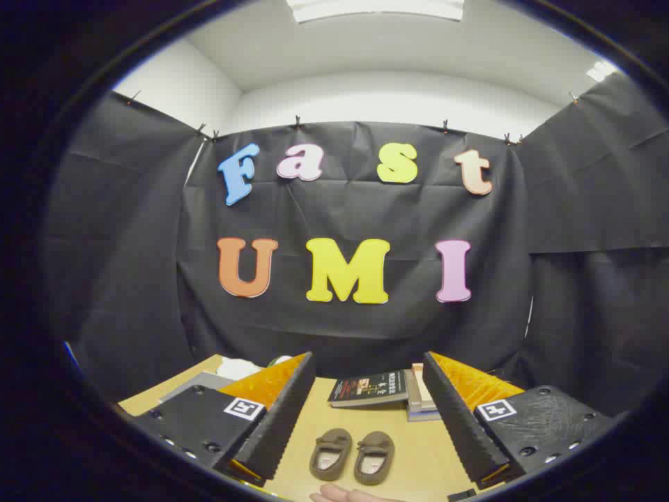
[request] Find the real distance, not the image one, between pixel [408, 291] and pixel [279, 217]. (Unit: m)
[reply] 0.685
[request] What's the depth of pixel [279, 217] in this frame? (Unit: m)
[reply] 1.014
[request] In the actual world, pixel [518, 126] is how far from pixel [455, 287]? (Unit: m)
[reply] 1.256
